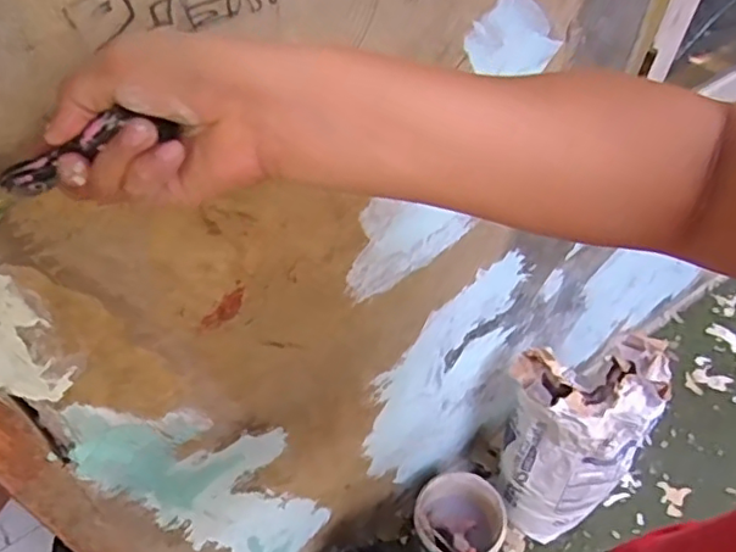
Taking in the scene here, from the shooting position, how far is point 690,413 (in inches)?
63.46

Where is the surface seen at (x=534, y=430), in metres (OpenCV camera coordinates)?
(0.277, 0.258, 1.144)

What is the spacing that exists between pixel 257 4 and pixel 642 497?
1387 millimetres

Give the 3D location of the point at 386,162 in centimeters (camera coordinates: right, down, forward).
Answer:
(0.9, -5.4, 32.8)

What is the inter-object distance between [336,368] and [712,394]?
116.4 cm

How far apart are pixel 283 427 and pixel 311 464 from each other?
0.175m

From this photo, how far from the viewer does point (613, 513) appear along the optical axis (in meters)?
1.453

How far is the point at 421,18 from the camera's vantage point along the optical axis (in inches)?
20.41

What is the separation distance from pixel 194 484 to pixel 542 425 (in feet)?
1.870

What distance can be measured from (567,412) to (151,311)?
68.9cm

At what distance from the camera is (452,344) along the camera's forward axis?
1.018 m

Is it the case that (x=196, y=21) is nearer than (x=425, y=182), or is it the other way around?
(x=425, y=182)

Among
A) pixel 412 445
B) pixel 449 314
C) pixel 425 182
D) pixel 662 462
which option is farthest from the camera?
pixel 662 462

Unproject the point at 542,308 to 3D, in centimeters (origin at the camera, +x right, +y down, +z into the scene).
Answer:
(29.0, 5.5, 114.1)

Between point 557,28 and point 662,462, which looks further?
point 662,462

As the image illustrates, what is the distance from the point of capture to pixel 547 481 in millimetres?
1222

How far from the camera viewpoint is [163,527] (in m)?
0.820

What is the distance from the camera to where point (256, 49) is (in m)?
0.302

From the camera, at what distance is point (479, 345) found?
1.083 metres

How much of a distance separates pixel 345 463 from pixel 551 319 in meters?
0.442

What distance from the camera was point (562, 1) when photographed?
0.616m

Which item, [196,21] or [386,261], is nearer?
[196,21]

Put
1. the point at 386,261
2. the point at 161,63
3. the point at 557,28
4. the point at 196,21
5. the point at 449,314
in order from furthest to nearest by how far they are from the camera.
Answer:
the point at 449,314 → the point at 386,261 → the point at 557,28 → the point at 196,21 → the point at 161,63
